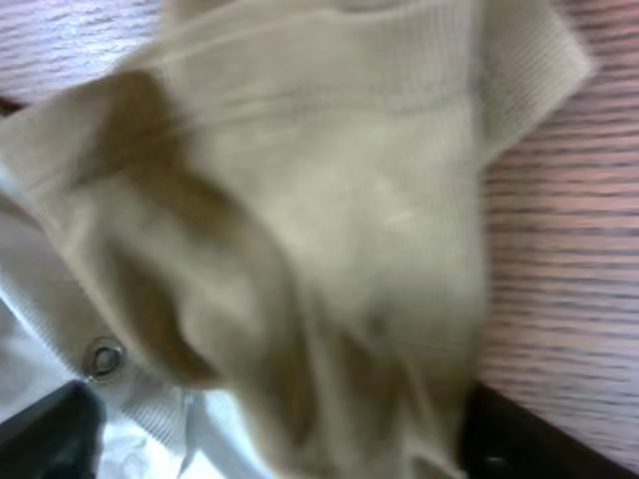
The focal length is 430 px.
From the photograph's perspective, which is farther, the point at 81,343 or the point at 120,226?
the point at 81,343

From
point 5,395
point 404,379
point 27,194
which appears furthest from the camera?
point 5,395

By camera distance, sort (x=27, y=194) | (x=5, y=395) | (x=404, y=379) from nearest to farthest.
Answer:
(x=27, y=194) < (x=404, y=379) < (x=5, y=395)

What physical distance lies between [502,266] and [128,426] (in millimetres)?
95

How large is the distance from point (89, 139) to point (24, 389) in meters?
0.09

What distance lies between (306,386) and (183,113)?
0.06 m

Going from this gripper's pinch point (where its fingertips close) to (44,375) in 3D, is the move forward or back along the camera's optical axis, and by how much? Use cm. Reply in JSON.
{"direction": "forward", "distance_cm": 1.8}

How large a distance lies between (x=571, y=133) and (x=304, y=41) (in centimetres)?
4.7

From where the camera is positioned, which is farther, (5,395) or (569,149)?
(5,395)

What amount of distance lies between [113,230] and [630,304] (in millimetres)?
93

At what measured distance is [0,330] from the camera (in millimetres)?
113

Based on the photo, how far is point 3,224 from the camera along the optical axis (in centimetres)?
10.2

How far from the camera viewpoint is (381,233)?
0.07 metres

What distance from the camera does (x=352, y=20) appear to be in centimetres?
6.4

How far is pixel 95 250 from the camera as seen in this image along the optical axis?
70mm

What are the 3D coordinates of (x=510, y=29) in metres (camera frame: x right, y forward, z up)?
(0.029, 0.067, 0.032)

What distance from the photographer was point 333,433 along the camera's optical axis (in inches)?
3.43

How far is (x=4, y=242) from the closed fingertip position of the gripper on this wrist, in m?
0.08

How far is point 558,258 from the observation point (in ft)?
0.27

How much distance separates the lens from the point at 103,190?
0.07 meters

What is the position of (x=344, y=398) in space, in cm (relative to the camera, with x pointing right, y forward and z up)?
(0.5, 8.7, -3.2)

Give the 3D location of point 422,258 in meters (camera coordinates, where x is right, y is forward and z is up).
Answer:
(0.018, 0.076, -0.003)

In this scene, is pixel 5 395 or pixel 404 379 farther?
pixel 5 395

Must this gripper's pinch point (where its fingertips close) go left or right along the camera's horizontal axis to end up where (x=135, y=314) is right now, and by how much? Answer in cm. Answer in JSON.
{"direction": "left", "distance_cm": 2.6}

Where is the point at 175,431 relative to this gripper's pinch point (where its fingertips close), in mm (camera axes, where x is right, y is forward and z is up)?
(-26, 4, -11)

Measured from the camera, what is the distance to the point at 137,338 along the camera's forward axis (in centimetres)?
7.7
